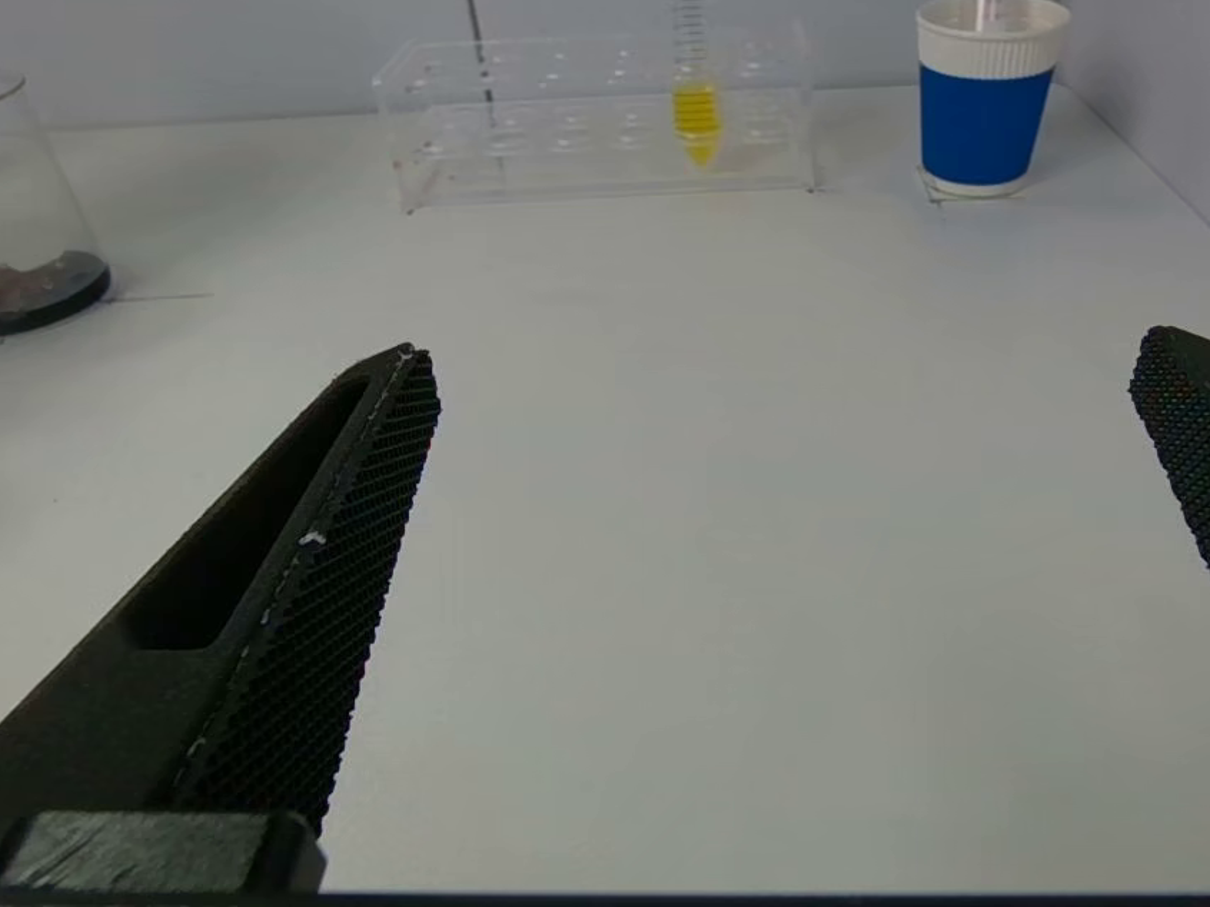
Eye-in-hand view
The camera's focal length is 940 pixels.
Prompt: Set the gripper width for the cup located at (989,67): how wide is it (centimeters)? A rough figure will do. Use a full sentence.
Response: To fit around the cup located at (989,67), the fingers should spread 6 cm.

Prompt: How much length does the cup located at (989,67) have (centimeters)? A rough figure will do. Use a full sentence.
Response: The maximum extent of the cup located at (989,67) is roughly 9 cm.

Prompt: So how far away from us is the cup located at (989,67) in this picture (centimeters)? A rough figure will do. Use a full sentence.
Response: In camera coordinates, the cup located at (989,67) has a depth of 46 cm.

